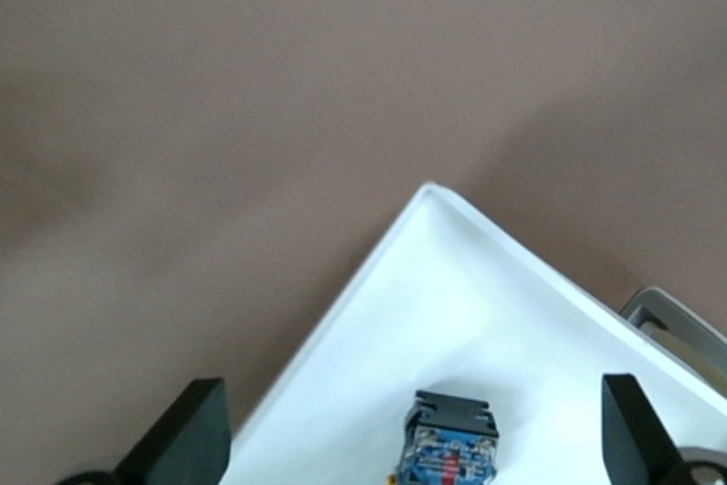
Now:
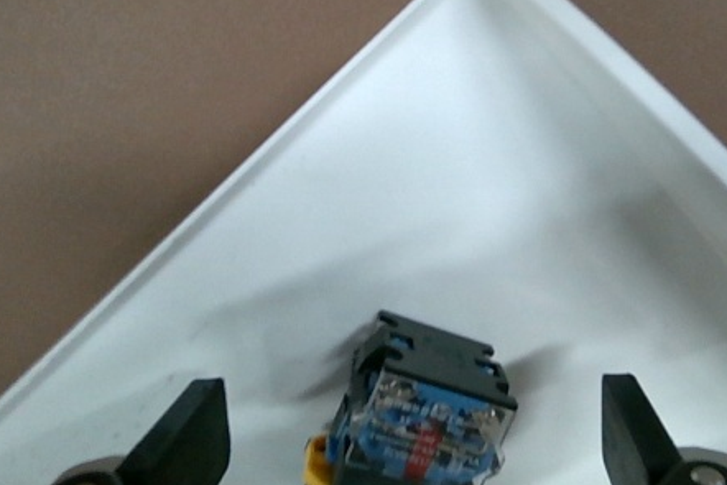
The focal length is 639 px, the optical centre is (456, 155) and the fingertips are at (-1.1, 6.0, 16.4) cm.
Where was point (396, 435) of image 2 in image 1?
[432, 462]
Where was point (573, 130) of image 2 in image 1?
[510, 272]
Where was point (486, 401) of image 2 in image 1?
[481, 435]
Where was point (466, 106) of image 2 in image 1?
[443, 264]
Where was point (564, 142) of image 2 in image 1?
[508, 278]
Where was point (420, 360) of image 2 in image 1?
[440, 416]
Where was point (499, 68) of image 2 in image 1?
[458, 240]
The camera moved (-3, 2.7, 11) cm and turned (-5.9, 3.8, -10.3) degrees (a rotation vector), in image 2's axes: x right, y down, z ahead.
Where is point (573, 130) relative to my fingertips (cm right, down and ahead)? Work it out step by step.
Same point in image 1: (510, 272)
Lens distortion: small
Corrected for the turn = (510, 272) rotated by (5.9, -3.8, 10.3) degrees = (452, 209)
Shift in x = 452 - 573 = -121 px
Pixels from centre = 452 - 456 = -4 px
Depth = (focal length * move right - pixels from centre * move ahead) / shift = (639 * (-3) - (-4) * 11) / (-121) = (-1917 - (-44)) / (-121) = -1873 / (-121) = 15.5 cm
Right of the camera = (x - centre x) * depth / focal length = (573 - 456) * 15.5 / 639 = 2.8 cm
Down from the camera = (y - centre y) * depth / focal length = (130 - 155) * 15.5 / 639 = -0.6 cm
Offset = (right, down, depth) - fingertips = (2.8, -0.6, 15.5) - (-1.1, 6.0, 16.4) = (3.9, -6.6, -0.9) cm
Between the fingers? no
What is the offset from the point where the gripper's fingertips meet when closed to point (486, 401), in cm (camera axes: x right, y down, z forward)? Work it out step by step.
Same point in image 1: (481, 435)
Lens distortion: small
Corrected for the turn = (481, 435) rotated by (5.9, -3.8, 10.3) degrees = (396, 357)
Shift in x = 396 - 486 = -90 px
Pixels from centre = 396 - 456 = -60 px
Depth = (focal length * move right - pixels from centre * move ahead) / shift = (639 * (-3) - (-60) * 11) / (-90) = (-1917 - (-660)) / (-90) = -1257 / (-90) = 14.0 cm
Right of the camera = (x - centre x) * depth / focal length = (486 - 456) * 14.0 / 639 = 0.7 cm
Down from the camera = (y - centre y) * depth / focal length = (401 - 155) * 14.0 / 639 = 5.4 cm
Offset = (right, down, depth) - fingertips = (0.7, 5.4, 14.0) - (-1.1, 6.0, 16.4) = (1.8, -0.6, -2.4) cm
Between the fingers? yes
